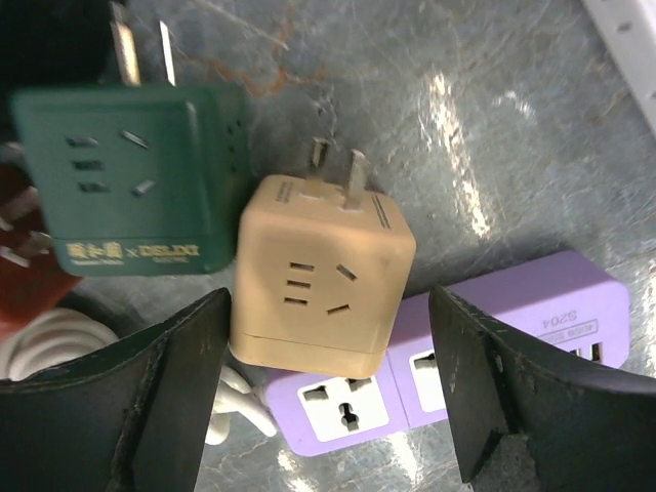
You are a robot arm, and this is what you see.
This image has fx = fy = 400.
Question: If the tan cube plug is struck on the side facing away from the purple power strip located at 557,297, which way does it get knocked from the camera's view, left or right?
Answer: right

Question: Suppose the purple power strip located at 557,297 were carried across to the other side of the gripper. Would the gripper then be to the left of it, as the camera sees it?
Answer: no

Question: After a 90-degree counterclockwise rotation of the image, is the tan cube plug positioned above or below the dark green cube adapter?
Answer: above

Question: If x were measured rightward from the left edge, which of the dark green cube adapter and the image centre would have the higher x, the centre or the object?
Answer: the centre

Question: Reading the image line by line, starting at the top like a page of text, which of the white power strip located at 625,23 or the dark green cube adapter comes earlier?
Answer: the white power strip

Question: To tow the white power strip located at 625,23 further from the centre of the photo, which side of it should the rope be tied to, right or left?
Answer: right

